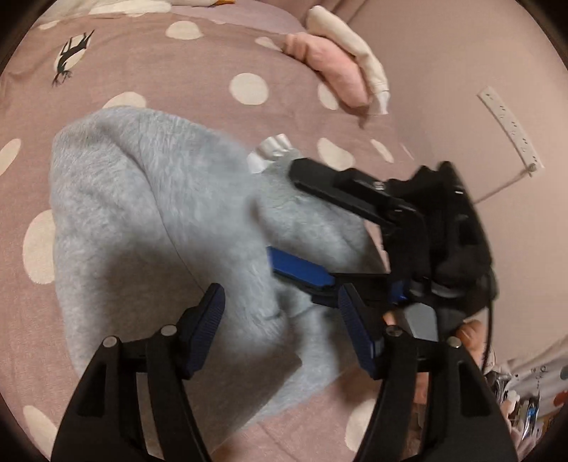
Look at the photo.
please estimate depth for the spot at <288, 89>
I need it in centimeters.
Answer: about 33.0 centimeters
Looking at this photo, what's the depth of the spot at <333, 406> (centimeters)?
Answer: about 14.7 centimeters
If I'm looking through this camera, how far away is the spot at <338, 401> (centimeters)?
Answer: about 15.1 centimeters
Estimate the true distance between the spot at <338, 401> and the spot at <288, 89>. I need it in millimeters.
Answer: about 449 millimeters
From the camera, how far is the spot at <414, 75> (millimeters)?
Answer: about 681 millimeters
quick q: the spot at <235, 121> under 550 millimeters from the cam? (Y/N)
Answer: Y
